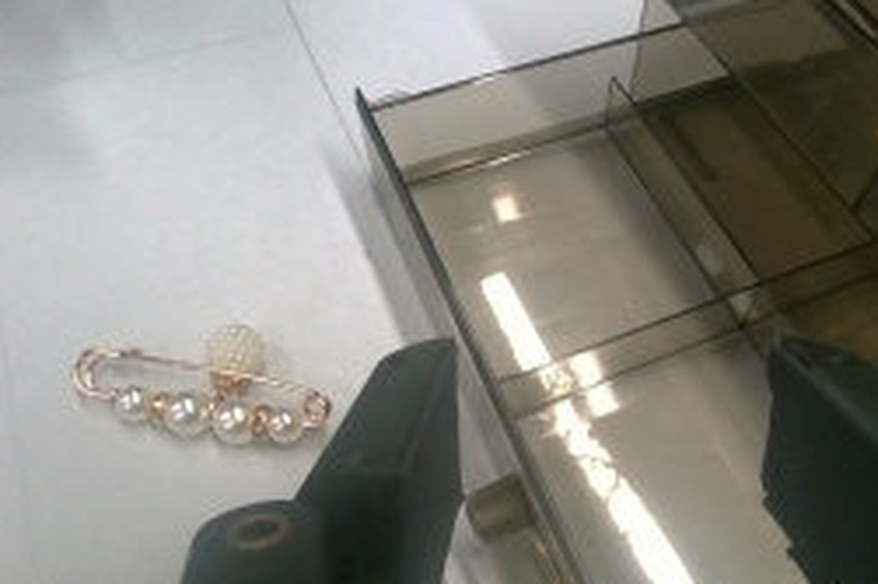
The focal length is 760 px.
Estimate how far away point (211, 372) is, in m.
0.160
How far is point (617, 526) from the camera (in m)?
0.156
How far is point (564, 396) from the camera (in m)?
0.171
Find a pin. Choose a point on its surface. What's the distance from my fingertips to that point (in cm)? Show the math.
Where the fingertips would meet: at (608, 399), depth ≈ 11.2 cm
Pin: at (190, 414), depth ≈ 15.6 cm
Forward = object depth - fingertip depth = 15.6 - 11.2 = 4.4 cm
Right of the fingertips ≈ -8.2 cm
Down from the fingertips ≈ 0.6 cm
Straight-line distance = sqrt(forward^2 + right^2 + down^2) = sqrt(4.4^2 + (-8.2)^2 + 0.6^2) = 9.3 cm
